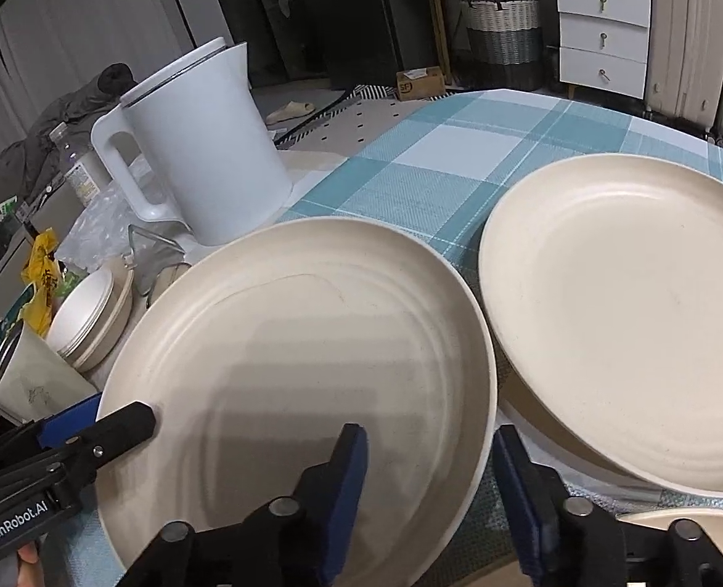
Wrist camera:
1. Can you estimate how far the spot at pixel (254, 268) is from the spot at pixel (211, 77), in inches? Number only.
11.8
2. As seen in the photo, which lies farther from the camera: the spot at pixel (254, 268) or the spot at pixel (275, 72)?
spot at pixel (275, 72)
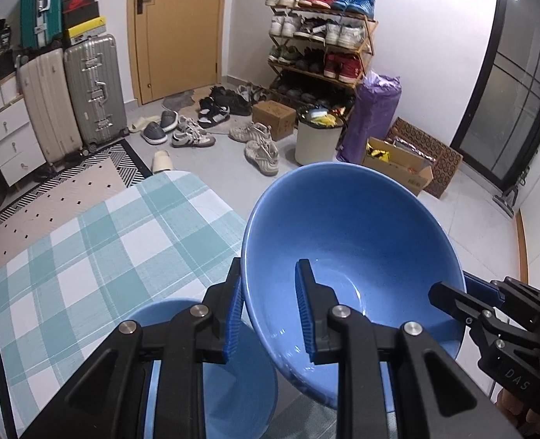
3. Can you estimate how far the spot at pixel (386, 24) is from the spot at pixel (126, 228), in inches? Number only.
79.0
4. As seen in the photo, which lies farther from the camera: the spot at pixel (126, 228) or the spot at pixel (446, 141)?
spot at pixel (446, 141)
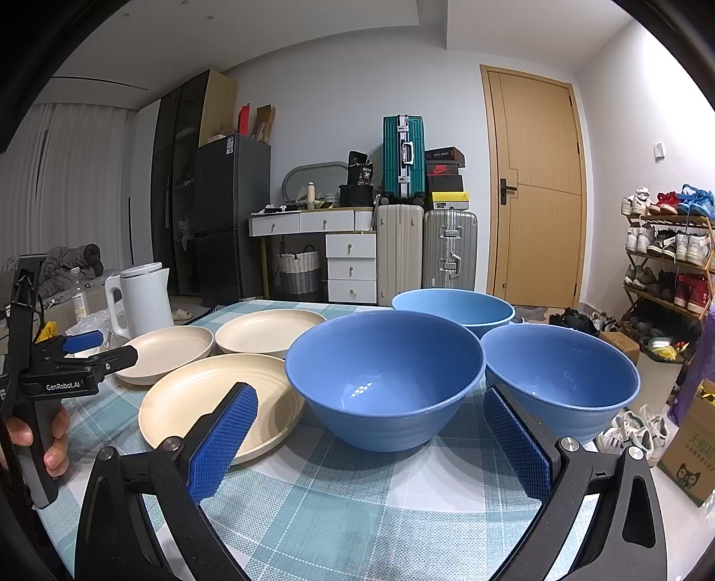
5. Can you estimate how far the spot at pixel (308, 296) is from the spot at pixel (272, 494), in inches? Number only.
81.5
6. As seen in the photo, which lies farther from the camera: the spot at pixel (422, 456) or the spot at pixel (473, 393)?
spot at pixel (473, 393)
